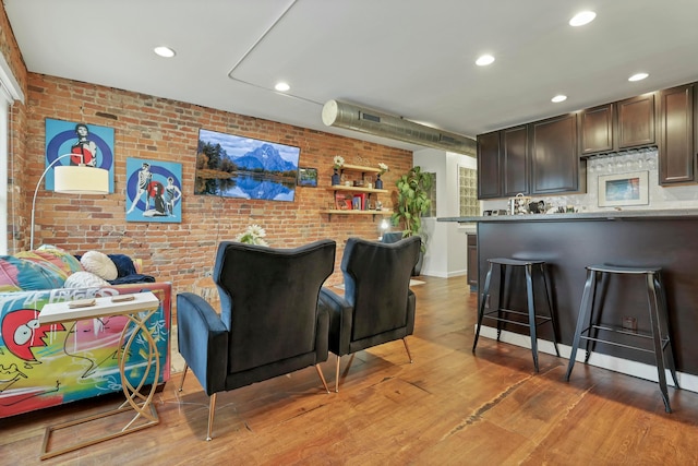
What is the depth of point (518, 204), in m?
3.97
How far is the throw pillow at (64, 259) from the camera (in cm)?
273.4
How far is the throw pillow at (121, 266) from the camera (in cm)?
345.8
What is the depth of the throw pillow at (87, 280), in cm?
215.1
